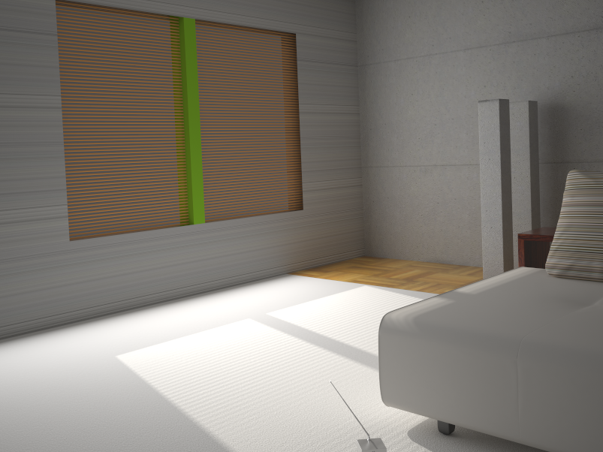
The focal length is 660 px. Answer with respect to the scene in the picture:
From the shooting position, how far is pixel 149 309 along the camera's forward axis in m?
5.74

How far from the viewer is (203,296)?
20.3 ft

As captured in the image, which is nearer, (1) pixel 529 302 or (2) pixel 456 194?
(1) pixel 529 302

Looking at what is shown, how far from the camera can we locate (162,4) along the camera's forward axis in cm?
583

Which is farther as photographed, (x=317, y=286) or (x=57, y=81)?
(x=317, y=286)

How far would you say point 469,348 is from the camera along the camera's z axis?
2.83 metres

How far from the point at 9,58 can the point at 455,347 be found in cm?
389

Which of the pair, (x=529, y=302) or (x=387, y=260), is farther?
(x=387, y=260)

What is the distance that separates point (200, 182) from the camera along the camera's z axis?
20.5 ft

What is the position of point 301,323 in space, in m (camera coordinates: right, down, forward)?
(0.00, 0.74, 5.08)

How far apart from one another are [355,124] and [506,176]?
246 centimetres

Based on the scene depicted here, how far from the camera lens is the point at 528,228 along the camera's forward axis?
6.40 metres

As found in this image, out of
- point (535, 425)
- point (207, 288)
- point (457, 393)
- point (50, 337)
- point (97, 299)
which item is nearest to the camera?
point (535, 425)

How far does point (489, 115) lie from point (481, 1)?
5.35 feet

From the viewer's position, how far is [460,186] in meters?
7.22

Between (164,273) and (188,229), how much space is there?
0.47 metres

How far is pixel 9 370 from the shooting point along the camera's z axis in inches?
165

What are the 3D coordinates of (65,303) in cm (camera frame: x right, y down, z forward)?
(-189, 62, 530)

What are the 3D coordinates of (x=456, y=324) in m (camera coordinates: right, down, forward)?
(0.67, 0.43, 2.94)

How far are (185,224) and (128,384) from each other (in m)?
2.54

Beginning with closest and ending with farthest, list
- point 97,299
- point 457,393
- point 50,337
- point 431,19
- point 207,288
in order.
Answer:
point 457,393 < point 50,337 < point 97,299 < point 207,288 < point 431,19

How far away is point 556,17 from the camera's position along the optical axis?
6.33 metres

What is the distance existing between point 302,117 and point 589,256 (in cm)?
411
